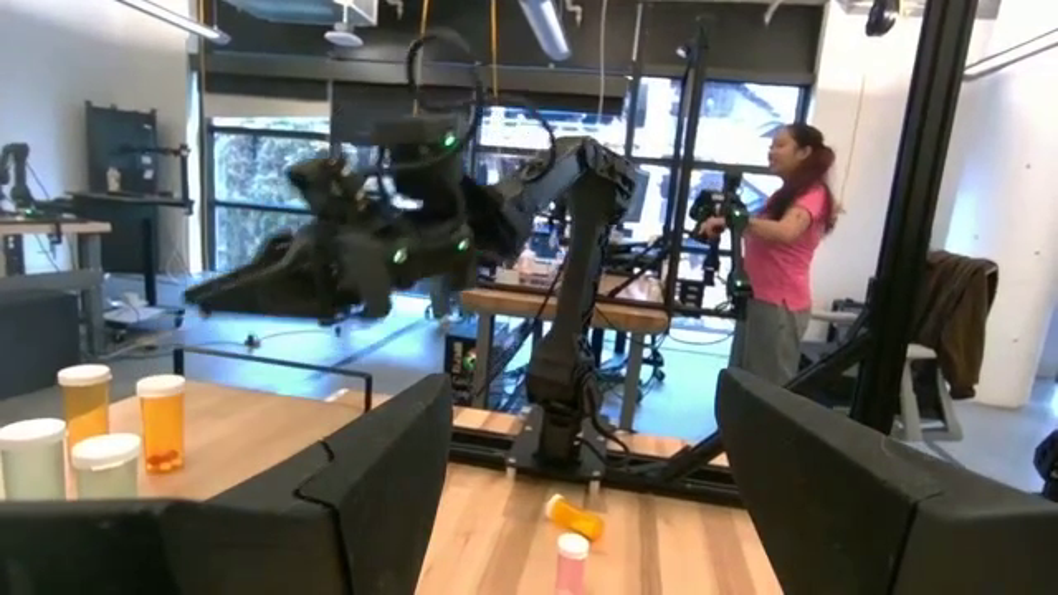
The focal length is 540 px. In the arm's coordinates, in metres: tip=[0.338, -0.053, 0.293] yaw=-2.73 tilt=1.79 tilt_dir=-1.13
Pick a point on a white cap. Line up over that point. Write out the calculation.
White cap: pixel (104, 452)
Going straight down, the gripper lands: below the image
Gap right in the image ~ -0.210 m
Gap up in the image ~ 0.139 m
Image right, in the arm's axes = (cos(yaw), sin(yaw)) = (cos(-2.73), sin(-2.73)) = (-0.916, -0.400)
Image up, in the arm's axes = (-sin(yaw), cos(yaw)) = (0.400, -0.916)
Move = gap right * image right + gap up * image up = -0.210 * (-0.916, -0.400) + 0.139 * (0.400, -0.916) = (0.248, -0.043) m
New position = tip + move = (0.338, -0.053) + (0.248, -0.043) = (0.586, -0.096) m
Length of the move = sqrt(0.248**2 + (-0.043)**2) = 0.252 m
Lined up already (within 0.02 m)? 0.252 >= 0.02, so no
